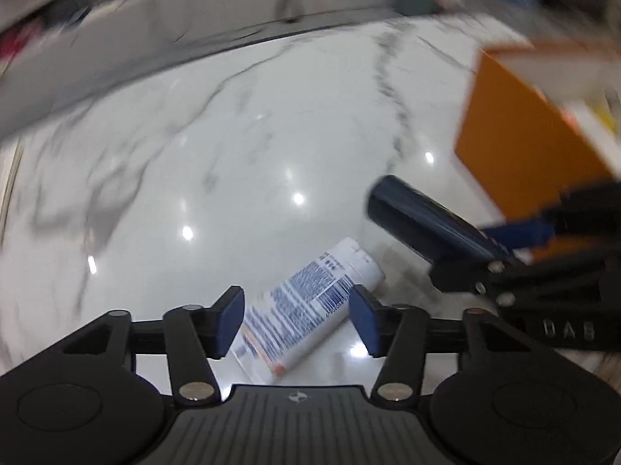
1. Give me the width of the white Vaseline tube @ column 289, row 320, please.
~0.045 m
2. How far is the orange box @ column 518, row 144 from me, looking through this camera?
~0.216 m
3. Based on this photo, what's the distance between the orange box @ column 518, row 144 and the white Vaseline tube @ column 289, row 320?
~0.213 m
